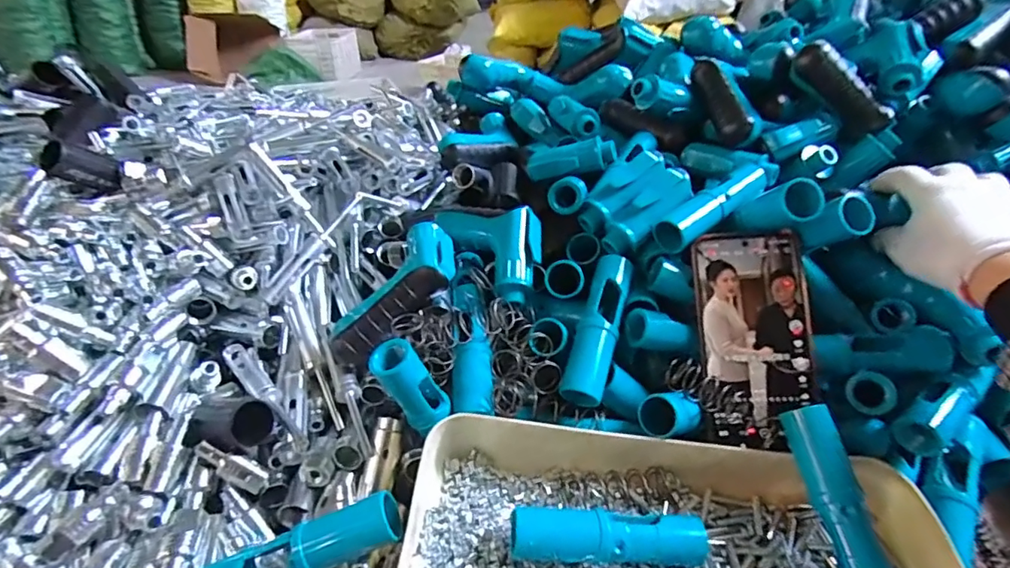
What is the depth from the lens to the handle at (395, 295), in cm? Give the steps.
Edges: (446, 233), (342, 365)
Real size parallel to the image plane: about 13.6 cm
Size in pixels = sqrt((446 - 342)^2 + (365 - 233)^2) = 168 px
Focal length: about 530 px
Depth = focal length * real size / size in pixels = 530 * 13.6 / 168 = 42.9 cm
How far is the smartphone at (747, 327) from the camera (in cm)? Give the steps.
Edges: (745, 233), (766, 449)
Real size parallel to the image plane: about 15.6 cm
Size in pixels = sqrt((766 - 745)^2 + (449 - 233)^2) = 217 px
Depth = focal length * real size / size in pixels = 530 * 15.6 / 217 = 38.1 cm
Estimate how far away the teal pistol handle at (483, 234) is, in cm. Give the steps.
Edges: (445, 211), (523, 303)
Real size parallel to the image plane: about 10.4 cm
Size in pixels = sqrt((523 - 445)^2 + (303 - 211)^2) = 121 px
Depth = focal length * real size / size in pixels = 530 * 10.4 / 121 = 45.6 cm
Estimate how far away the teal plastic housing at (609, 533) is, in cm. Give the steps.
Edges: (511, 533), (707, 541)
Real size parallel to the image plane: about 12.2 cm
Size in pixels = sqrt((707 - 511)^2 + (541 - 533)^2) = 196 px
Depth = focal length * real size / size in pixels = 530 * 12.2 / 196 = 33.0 cm
